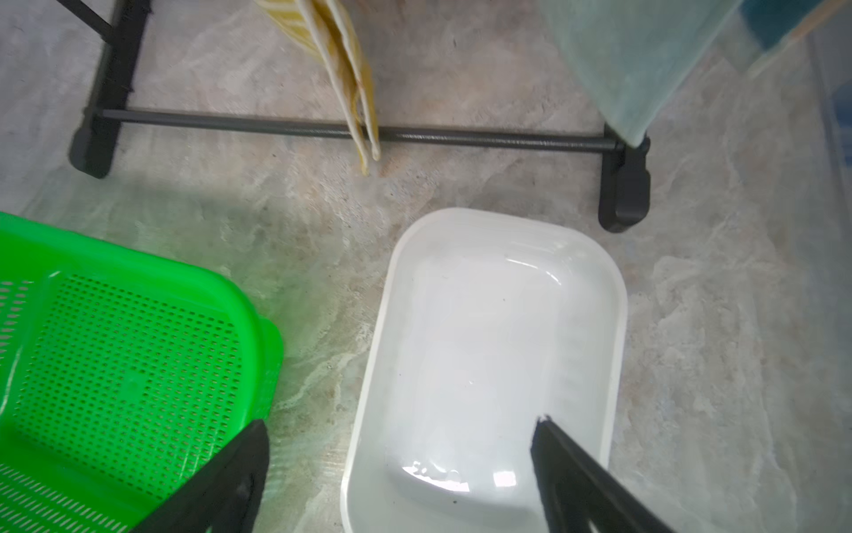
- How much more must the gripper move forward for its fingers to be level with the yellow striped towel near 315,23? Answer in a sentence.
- Along the gripper's pointing direction, the yellow striped towel near 315,23 lies ahead of the fingertips by 12.0 centimetres.
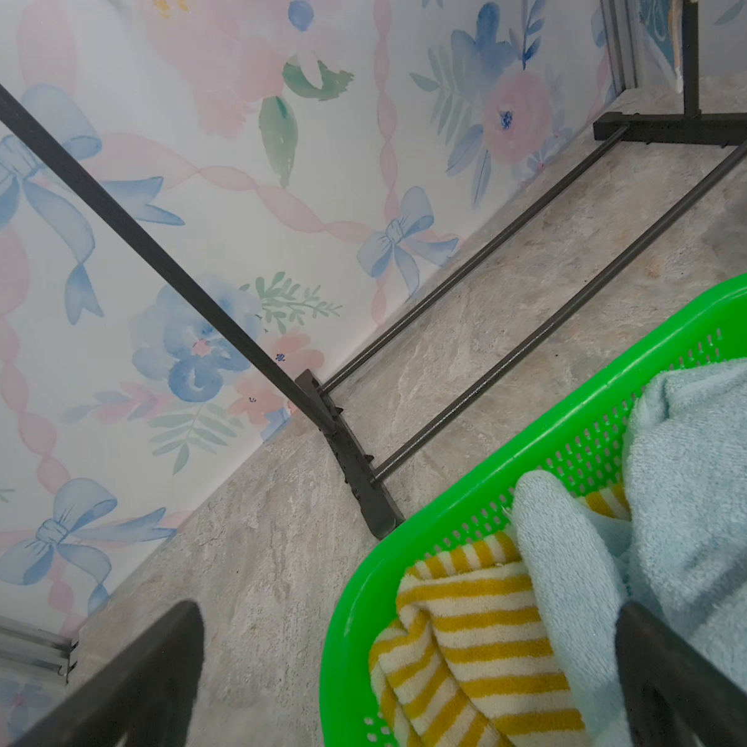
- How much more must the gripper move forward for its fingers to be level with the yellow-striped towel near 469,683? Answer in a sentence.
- Along the gripper's pointing direction, the yellow-striped towel near 469,683 lies ahead of the fingertips by 6.8 centimetres.
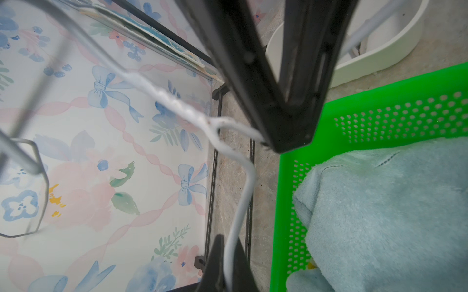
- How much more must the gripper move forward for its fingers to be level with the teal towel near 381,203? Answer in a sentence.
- Along the gripper's pointing direction, the teal towel near 381,203 lies ahead of the fingertips by 4.6 centimetres.
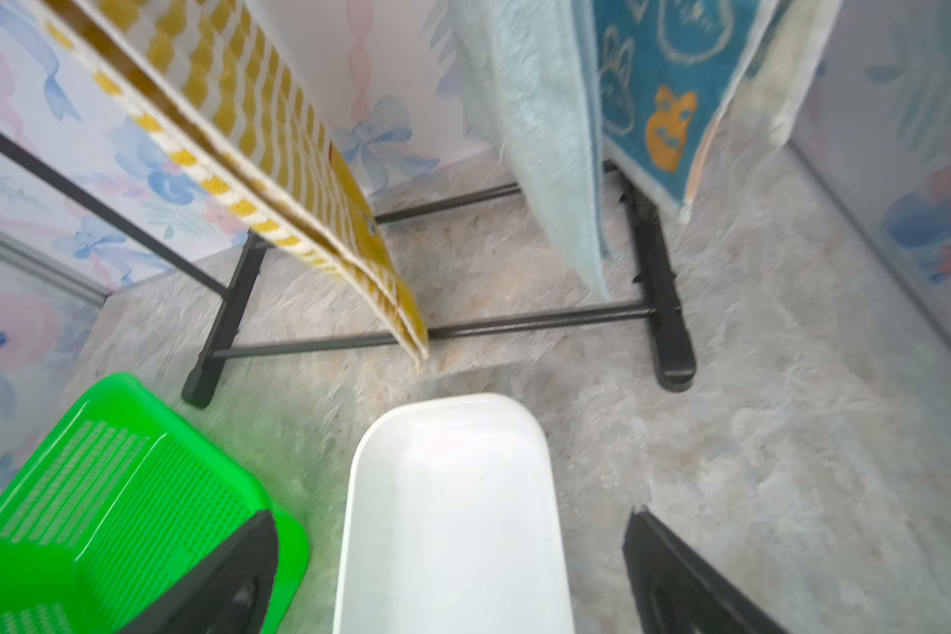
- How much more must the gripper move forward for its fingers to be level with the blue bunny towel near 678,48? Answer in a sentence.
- Along the gripper's pointing direction, the blue bunny towel near 678,48 lies ahead of the fingertips by 17.7 centimetres.
